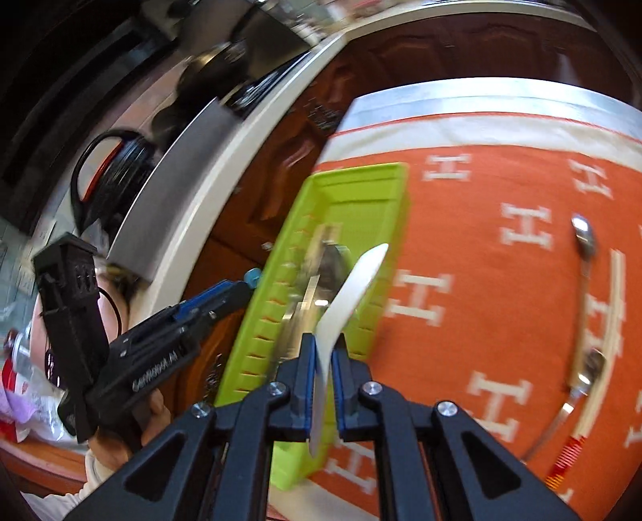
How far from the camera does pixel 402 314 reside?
0.641ft

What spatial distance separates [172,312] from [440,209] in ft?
0.87

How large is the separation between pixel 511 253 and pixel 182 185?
0.45 m

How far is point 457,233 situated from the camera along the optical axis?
19.2cm

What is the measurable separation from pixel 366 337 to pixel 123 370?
0.17 meters

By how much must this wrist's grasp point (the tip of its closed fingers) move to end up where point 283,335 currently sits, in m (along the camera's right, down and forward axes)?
(-0.041, 0.025, 0.120)

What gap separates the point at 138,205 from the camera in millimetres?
291

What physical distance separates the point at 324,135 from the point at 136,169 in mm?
445

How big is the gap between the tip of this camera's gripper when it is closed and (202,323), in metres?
0.08

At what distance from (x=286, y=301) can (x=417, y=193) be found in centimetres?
18.0

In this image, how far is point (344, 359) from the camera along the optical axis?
0.320ft

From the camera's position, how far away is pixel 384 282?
0.20 m

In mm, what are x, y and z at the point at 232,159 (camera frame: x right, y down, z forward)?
(-148, -192, 352)

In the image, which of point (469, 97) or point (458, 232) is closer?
point (458, 232)

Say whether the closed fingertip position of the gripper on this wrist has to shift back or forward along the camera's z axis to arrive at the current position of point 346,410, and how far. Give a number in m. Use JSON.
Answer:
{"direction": "back", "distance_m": 0.057}

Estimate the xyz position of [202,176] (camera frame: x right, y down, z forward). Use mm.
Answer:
(-211, -175, 371)

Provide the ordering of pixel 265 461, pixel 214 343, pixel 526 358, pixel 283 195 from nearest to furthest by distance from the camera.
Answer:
1. pixel 265 461
2. pixel 526 358
3. pixel 214 343
4. pixel 283 195

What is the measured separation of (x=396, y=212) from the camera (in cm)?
19.3

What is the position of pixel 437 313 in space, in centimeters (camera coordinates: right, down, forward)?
(9.2, 2.9, 17.8)

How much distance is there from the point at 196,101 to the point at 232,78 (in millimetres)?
123

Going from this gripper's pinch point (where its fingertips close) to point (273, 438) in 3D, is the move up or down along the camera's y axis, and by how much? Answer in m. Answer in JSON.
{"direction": "down", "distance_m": 0.017}

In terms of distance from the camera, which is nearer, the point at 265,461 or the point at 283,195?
the point at 265,461

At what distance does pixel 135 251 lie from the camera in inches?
11.75

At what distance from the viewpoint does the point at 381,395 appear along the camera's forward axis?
75 millimetres

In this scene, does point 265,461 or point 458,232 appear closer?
point 265,461

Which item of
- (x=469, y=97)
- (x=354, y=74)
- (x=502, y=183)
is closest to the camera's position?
(x=502, y=183)

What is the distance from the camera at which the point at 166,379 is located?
0.340ft
